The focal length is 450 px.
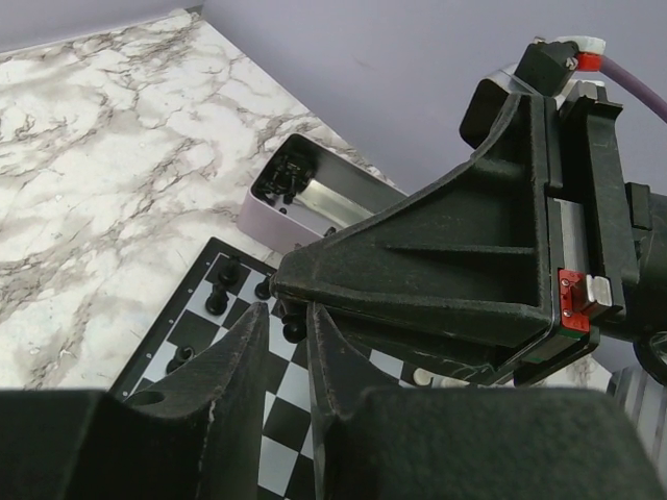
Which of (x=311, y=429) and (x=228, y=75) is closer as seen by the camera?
(x=311, y=429)

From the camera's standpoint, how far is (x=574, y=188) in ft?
0.521

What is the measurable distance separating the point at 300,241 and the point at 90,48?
0.343m

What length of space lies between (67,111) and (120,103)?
5.5 cm

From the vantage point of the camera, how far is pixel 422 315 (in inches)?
5.51

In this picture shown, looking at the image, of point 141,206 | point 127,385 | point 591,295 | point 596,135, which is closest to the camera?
point 591,295

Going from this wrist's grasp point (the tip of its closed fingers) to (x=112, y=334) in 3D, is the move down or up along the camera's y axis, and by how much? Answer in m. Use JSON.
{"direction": "down", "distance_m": 0.045}

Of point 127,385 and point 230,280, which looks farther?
point 230,280

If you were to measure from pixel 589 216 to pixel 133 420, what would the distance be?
0.493 ft

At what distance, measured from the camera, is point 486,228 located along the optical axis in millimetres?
160

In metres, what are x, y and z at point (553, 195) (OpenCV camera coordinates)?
(0.074, -0.018, 0.156)

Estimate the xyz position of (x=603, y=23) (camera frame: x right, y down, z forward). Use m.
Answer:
(0.238, -0.200, 0.409)

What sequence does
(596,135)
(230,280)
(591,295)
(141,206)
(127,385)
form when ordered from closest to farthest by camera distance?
1. (591,295)
2. (596,135)
3. (127,385)
4. (230,280)
5. (141,206)

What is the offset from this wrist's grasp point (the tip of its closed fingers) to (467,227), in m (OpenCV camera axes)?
(0.062, -0.028, 0.011)

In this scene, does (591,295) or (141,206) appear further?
(141,206)

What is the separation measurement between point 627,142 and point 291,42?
1.345 ft

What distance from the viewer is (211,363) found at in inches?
3.61

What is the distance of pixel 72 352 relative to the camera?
1.057 ft

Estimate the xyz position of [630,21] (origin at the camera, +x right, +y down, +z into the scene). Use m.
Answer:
(0.254, -0.196, 0.399)

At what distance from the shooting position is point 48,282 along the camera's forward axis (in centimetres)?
34.2

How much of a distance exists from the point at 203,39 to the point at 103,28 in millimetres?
122

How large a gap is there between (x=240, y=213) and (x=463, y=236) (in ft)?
0.993

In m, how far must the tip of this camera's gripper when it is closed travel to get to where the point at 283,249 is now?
0.294

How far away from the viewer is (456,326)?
0.462 feet

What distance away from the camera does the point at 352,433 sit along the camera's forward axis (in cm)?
4.4

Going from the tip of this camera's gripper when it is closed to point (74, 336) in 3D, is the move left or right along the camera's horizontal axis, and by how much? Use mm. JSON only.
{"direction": "left", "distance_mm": 181}

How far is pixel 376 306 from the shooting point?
0.142 meters
